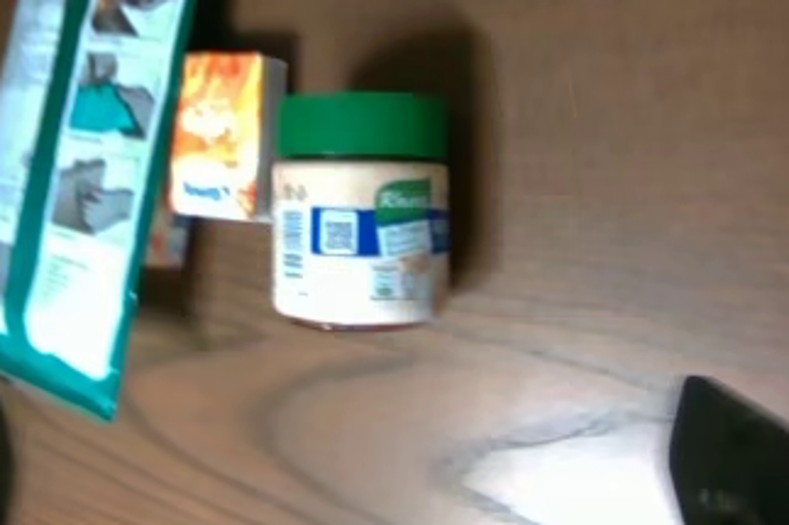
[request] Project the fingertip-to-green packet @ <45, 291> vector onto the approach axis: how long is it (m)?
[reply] 0.247 m
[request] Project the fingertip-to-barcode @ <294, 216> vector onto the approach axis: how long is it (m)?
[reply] 0.178 m
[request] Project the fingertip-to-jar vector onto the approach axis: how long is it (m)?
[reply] 0.171 m
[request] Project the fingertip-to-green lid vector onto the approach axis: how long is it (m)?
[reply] 0.186 m
